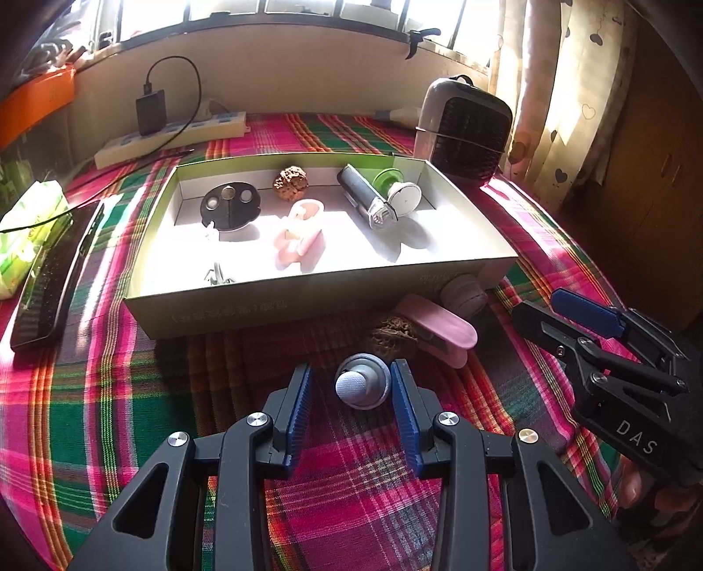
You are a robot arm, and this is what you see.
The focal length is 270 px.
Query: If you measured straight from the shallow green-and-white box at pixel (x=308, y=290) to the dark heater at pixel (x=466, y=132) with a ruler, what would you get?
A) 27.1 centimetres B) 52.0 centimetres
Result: A) 27.1 centimetres
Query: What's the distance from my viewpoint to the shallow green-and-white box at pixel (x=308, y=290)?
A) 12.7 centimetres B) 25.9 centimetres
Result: A) 12.7 centimetres
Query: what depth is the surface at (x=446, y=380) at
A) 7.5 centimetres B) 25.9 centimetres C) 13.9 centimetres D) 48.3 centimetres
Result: C) 13.9 centimetres
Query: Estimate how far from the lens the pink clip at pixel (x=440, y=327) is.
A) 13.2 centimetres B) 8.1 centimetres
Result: A) 13.2 centimetres
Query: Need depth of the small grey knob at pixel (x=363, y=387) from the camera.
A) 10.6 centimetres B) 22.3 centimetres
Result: A) 10.6 centimetres
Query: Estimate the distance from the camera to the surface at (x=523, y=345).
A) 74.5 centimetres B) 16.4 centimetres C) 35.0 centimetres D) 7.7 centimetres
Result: B) 16.4 centimetres
